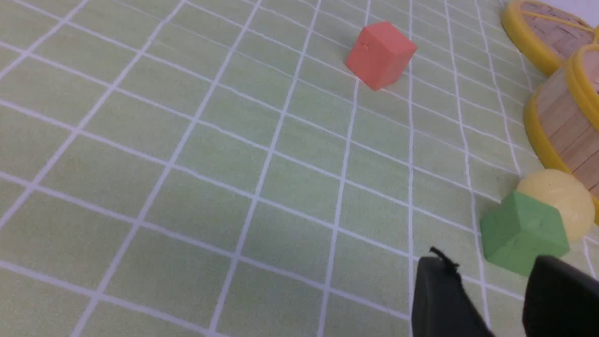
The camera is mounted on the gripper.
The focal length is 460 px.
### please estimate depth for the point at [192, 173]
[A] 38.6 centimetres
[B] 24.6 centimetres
B

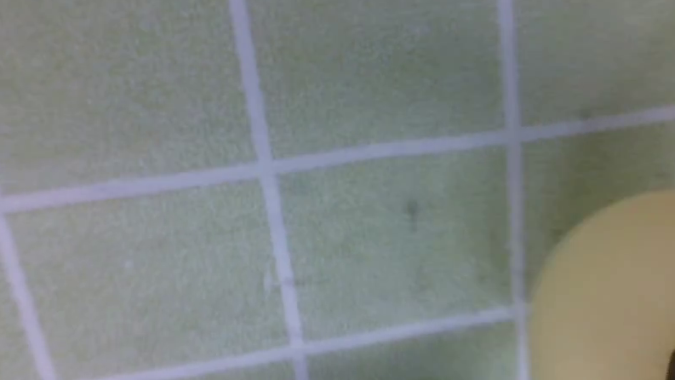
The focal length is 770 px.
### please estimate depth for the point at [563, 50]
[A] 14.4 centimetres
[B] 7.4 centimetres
A

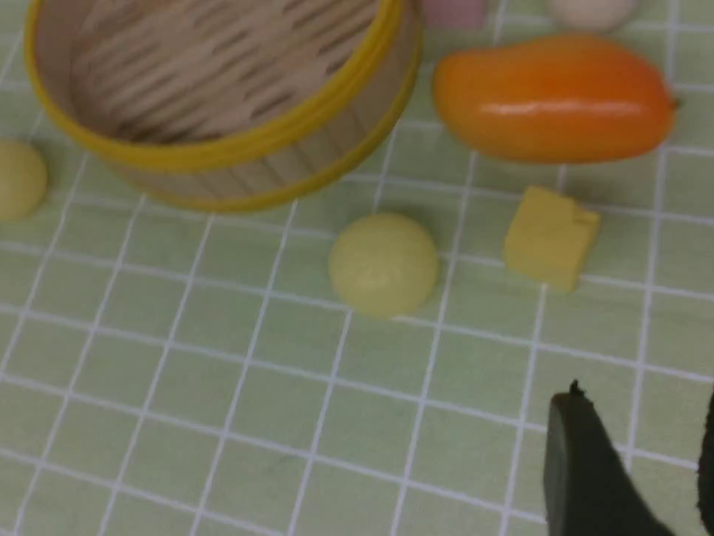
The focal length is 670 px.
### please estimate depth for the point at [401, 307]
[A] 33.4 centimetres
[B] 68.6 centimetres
A

